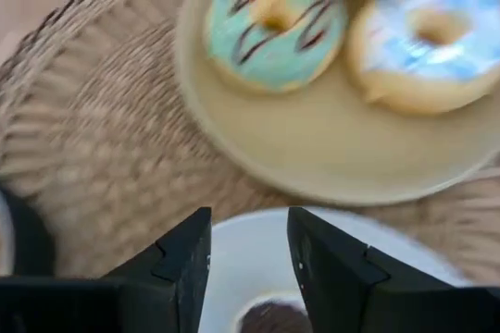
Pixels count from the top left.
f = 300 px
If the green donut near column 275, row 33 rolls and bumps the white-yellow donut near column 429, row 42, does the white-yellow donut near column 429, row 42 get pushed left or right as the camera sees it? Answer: right
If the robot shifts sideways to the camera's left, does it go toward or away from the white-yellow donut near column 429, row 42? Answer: away from
